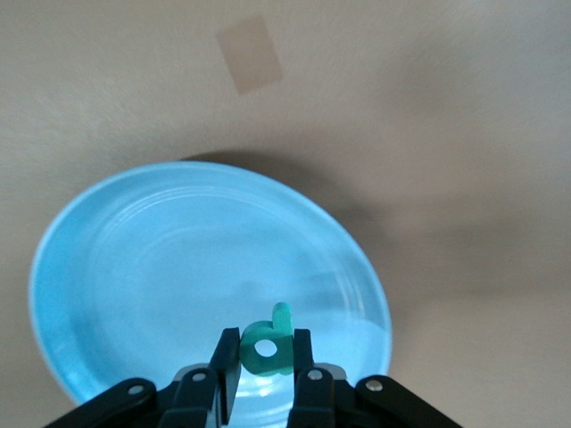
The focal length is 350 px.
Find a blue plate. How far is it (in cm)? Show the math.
Location: (173, 253)
Edge pixels: (31, 289), (370, 264)
Size in the image = √((370 - 31)² + (289 - 264)²) = 340 px
Actual size ≈ 18.0 cm
Distance = focal length × actual size / size in the image = 350 × 18.0 / 340 = 18.5 cm
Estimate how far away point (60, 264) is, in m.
0.186
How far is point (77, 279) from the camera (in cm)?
19.3
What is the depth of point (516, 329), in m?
0.194
